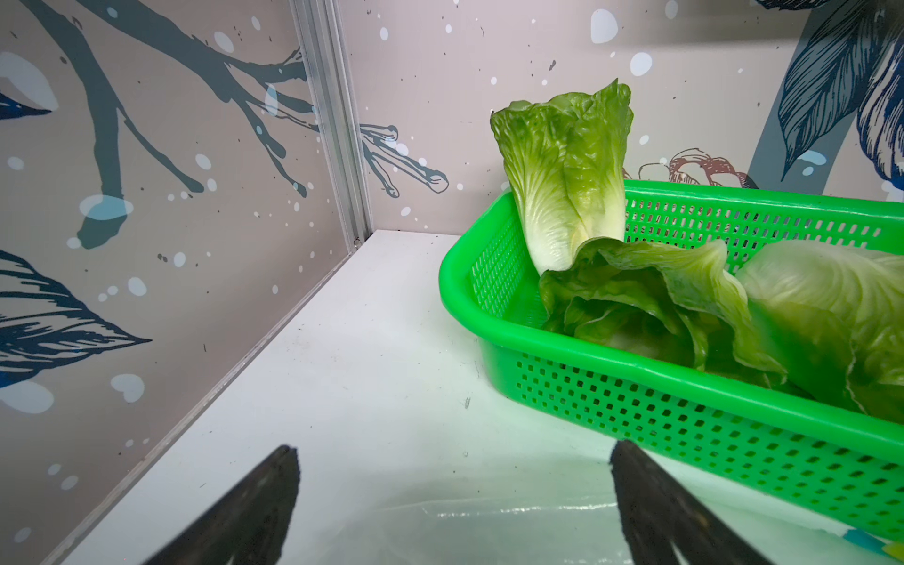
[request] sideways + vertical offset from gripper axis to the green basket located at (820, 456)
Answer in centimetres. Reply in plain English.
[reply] Go 17.5 cm right and 5.0 cm down.
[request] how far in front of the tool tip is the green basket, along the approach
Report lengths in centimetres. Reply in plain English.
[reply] 3.5 cm ahead.
